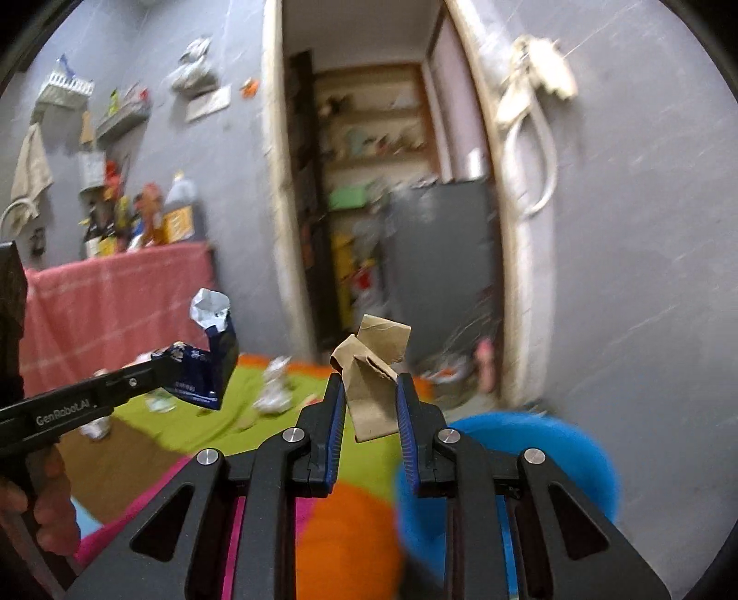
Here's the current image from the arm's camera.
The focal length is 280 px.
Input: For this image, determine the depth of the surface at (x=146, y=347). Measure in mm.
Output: About 449mm.
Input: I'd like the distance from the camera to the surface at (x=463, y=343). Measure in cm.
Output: About 117.3cm.
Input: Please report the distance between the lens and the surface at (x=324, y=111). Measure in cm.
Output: About 175.8cm.
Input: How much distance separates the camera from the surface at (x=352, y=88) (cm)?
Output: About 174.5cm.
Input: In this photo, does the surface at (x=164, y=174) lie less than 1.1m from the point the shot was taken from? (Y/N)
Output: Y.
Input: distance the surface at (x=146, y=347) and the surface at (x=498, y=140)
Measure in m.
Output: About 1.080m.
